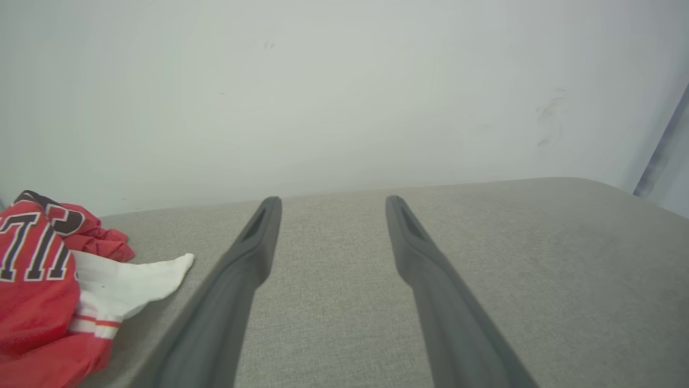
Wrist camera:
<question>Depth order question: does pixel (524,73) come after pixel (182,136) going away from the camera? Reply YES or NO.</question>
<answer>YES.</answer>
<question>distance from camera to pixel (297,346)?</question>
<answer>0.217 m.</answer>
<question>How far is pixel (182,136) located from pixel (63,127)?</question>
<answer>0.232 m.</answer>
<question>Estimate how far pixel (357,356) lies from pixel (297,346) in the physical scene.</question>
<answer>0.050 m.</answer>
<question>Please report the distance between the lens and pixel (357,356).</question>
<answer>0.209 m.</answer>
<question>What's farther from the viewpoint: pixel (371,258) or pixel (319,210)?</question>
<answer>Pixel (319,210).</answer>
<question>More than 0.4 m between the camera and pixel (63,127)? Reply YES or NO.</question>
<answer>YES.</answer>
<question>how far away is pixel (371,258) from pixel (524,73)</question>
<answer>0.663 m.</answer>
